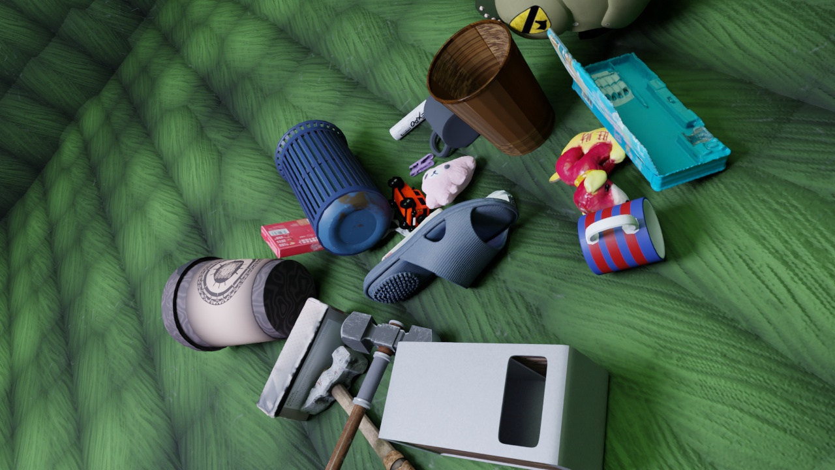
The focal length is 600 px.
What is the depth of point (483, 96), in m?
0.792
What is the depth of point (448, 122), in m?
0.946
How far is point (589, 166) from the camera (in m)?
0.743
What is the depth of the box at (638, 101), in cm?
73.8
